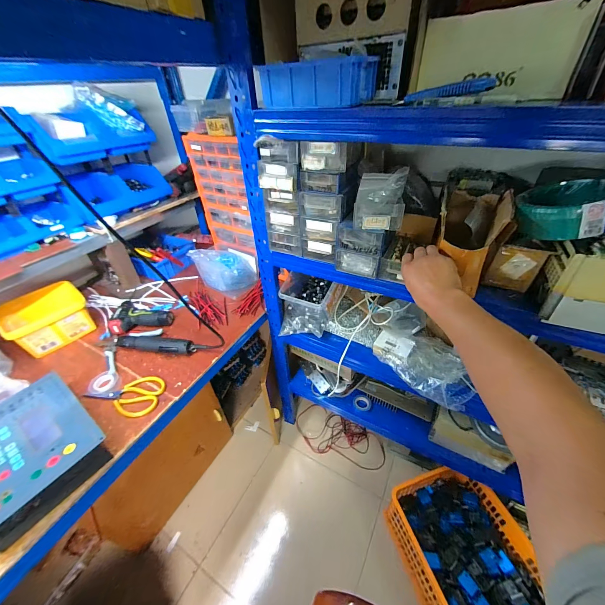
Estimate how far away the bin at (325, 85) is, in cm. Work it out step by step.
Opposite edges: (260, 89), (376, 79)
Real size ≈ 21.8 cm
Apparent size = √((376 − 260)² + (89 − 79)²) = 116 px
Focal length ≈ 270 px
Depth = focal length × real size ÷ apparent size = 270 × 21.8 ÷ 116 = 50.7 cm
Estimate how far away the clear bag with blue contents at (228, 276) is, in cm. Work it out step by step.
Opposite edges: (196, 268), (257, 273)
Real size ≈ 21.6 cm
Apparent size = √((257 − 196)² + (273 − 268)²) = 61 px
Depth = focal length × real size ÷ apparent size = 270 × 21.6 ÷ 61 = 95.6 cm
